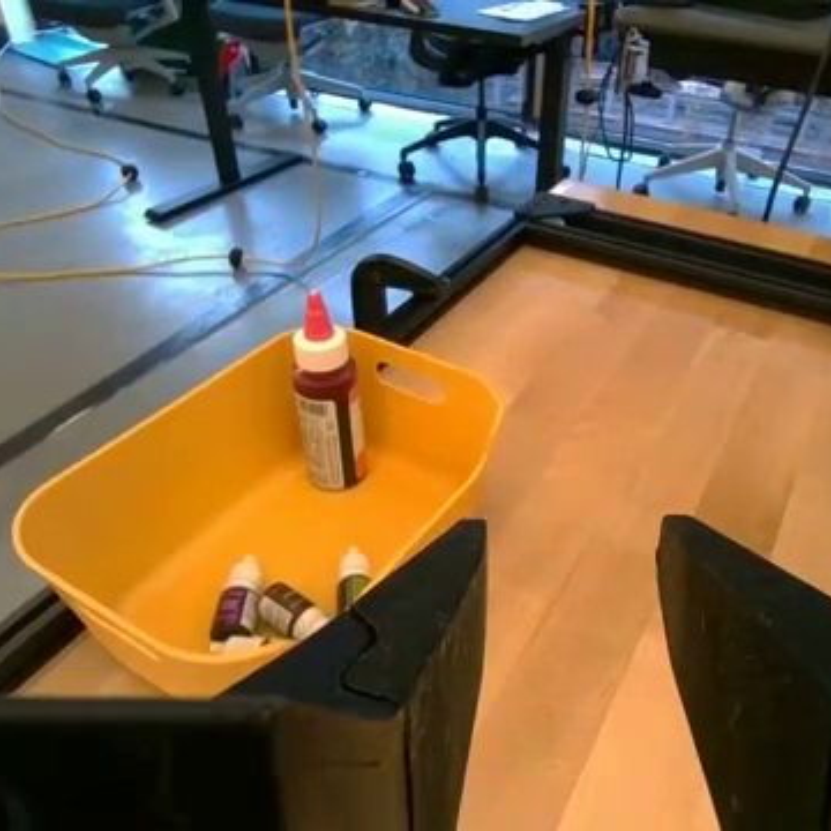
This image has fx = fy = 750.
When the orange bin and the upright red bottle are compared by camera distance, the farther is the upright red bottle.
The real width of the upright red bottle is roughly 3.3cm.
